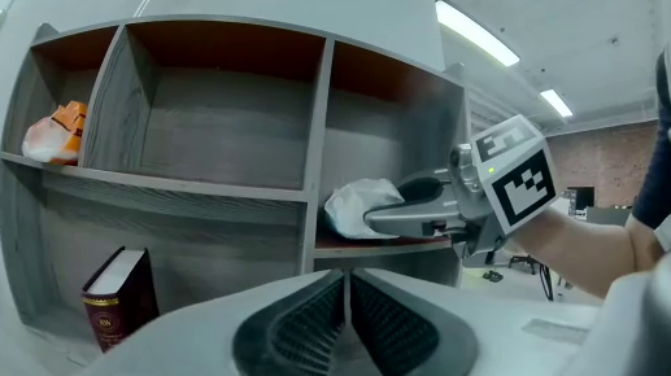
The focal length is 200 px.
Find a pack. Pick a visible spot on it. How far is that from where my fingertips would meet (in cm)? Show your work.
Where the fingertips would meet: at (353, 266), depth: about 11.0 cm
Pack: at (361, 208), depth: about 22.4 cm
Ahead = object depth - fingertip depth = 22.4 - 11.0 = 11.4 cm
Right of the fingertips: about 1.6 cm
Down from the fingertips: about -1.7 cm
Total distance = sqrt(ahead^2 + right^2 + down^2) = sqrt(11.4^2 + 1.6^2 + (-1.7)^2) = 11.6 cm
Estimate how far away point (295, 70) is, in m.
0.312
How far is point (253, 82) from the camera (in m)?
0.323
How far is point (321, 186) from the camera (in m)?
0.355
